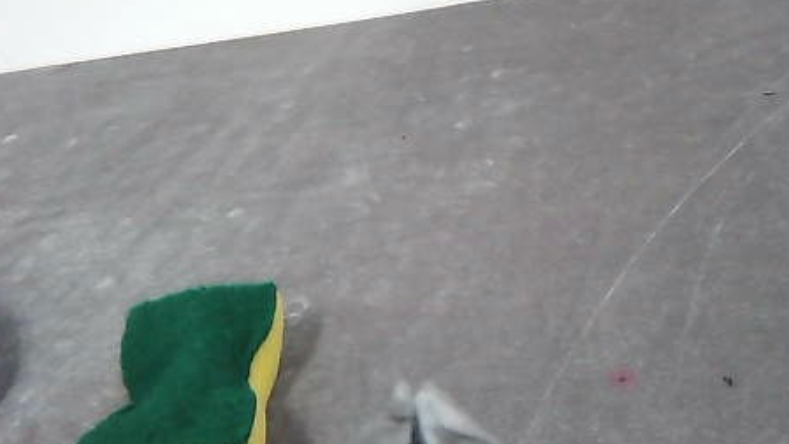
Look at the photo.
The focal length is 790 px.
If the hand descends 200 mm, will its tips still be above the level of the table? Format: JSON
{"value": false}
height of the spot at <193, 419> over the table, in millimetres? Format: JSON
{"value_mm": 29}
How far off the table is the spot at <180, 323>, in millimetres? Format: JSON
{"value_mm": 34}
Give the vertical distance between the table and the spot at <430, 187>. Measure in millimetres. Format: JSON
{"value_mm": 0}
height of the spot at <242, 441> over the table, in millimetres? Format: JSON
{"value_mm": 24}
